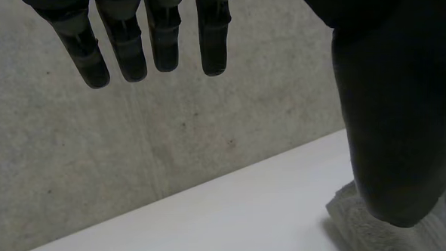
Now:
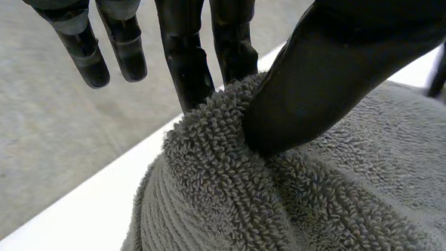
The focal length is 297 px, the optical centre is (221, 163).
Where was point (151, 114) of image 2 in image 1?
[199, 167]
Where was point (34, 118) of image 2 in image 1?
[94, 146]
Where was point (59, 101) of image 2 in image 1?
[121, 137]
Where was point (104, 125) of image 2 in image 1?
[153, 168]
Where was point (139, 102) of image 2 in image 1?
[192, 153]
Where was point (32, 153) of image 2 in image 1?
[82, 177]
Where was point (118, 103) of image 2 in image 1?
[172, 150]
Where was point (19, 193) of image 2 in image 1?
[57, 212]
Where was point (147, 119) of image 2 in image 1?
[194, 171]
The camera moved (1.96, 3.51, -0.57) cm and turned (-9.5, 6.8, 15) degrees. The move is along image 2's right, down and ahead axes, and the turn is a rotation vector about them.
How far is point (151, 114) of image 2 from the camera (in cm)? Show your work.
Match in image 1: (199, 167)
Lens distortion: small
With the camera's turn undone = (199, 167) rotated by (9.5, -6.8, -15) degrees = (158, 128)
Disparity in y = 128 - 114 = 14 px
Pixels from centre = 128 - 163 = -35 px
Depth = (focal length · move down - pixels from centre · move ahead) / disparity = (297 · 3.51 - (-35) · (-0.57)) / 14 = (1042.47 - 19.95) / 14 = 1022.52 / 14 = 73.0 cm
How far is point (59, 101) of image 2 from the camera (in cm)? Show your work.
Match in image 1: (121, 137)
Lens distortion: small
With the camera's turn undone = (121, 137) rotated by (9.5, -6.8, -15) degrees = (67, 118)
Disparity in y = 118 - 101 = 17 px
Pixels from centre = 118 - 163 = -45 px
Depth = (focal length · move down - pixels from centre · move ahead) / disparity = (297 · 3.51 - (-45) · (-0.57)) / 17 = (1042.47 - 25.65) / 17 = 1016.82 / 17 = 59.8 cm
